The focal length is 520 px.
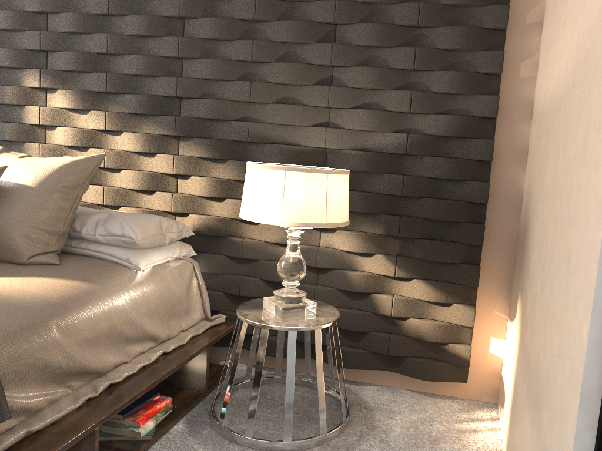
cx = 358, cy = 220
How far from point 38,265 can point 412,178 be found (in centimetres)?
164

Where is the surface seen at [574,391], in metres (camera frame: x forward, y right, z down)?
(1.12, 0.47, 0.37)

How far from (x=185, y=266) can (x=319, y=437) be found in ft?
3.48

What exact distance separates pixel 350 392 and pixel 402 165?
1.16 m

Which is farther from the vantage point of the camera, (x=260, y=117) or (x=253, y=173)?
(x=260, y=117)

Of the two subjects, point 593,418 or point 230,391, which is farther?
point 230,391

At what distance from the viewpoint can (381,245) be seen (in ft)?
8.36

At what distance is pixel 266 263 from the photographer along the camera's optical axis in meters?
2.65

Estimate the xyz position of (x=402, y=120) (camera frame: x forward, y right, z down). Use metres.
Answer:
(2.48, 0.21, -0.48)

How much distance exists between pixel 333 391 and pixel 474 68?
65.9 inches

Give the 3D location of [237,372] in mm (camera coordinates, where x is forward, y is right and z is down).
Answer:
(2706, -629, 794)

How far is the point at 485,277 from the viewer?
99.8 inches

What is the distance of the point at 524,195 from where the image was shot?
2.39 metres

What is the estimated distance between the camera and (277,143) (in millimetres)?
2601

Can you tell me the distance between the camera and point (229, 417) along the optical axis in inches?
88.2

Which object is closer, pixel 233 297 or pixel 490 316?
pixel 490 316

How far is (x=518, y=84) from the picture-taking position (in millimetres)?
2420

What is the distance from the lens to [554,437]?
49.7 inches

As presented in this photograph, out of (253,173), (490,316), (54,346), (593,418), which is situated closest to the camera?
(593,418)

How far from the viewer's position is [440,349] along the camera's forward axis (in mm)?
2552

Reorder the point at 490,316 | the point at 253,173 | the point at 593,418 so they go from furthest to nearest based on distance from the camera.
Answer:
1. the point at 490,316
2. the point at 253,173
3. the point at 593,418

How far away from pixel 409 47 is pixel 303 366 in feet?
5.61

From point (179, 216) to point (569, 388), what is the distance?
2.18 meters
